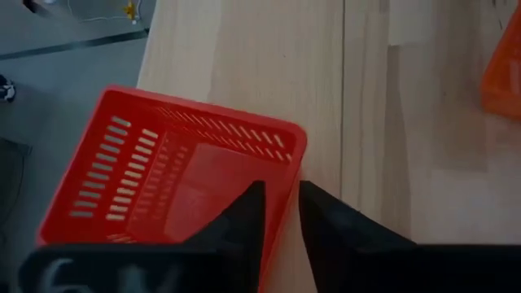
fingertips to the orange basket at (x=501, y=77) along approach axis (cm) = 14.2
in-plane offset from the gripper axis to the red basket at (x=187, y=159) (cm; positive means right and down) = -9.0, 5.1
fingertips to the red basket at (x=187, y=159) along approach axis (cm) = 16.2
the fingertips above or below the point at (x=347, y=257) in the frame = above
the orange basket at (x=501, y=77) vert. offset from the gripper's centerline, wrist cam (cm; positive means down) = -3.6
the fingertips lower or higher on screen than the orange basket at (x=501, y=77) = lower
